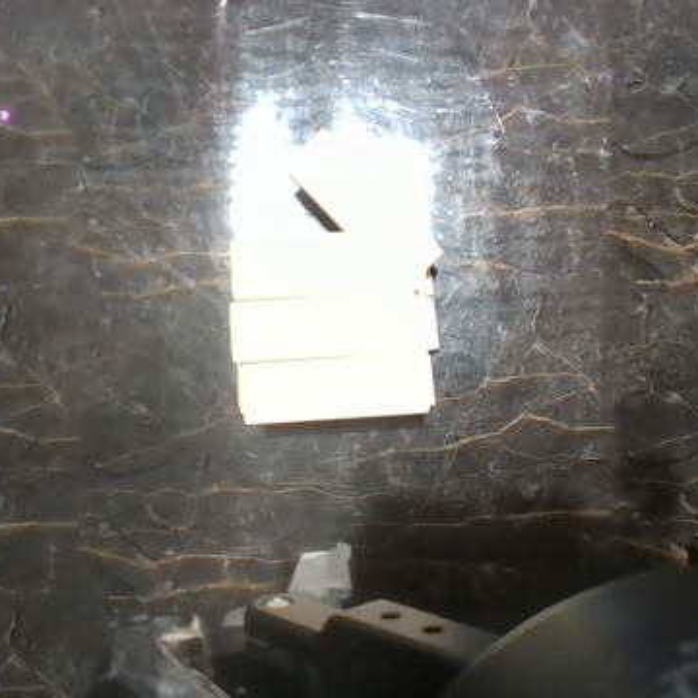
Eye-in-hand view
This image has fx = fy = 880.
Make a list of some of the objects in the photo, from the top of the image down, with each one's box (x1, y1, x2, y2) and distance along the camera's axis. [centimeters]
- white rectangular block: [289, 130, 432, 238]; 42.2 cm
- white rectangular block: [231, 233, 440, 301]; 35.5 cm
- white rectangular block: [229, 293, 438, 363]; 35.4 cm
- white rectangular block: [238, 353, 434, 425]; 35.4 cm

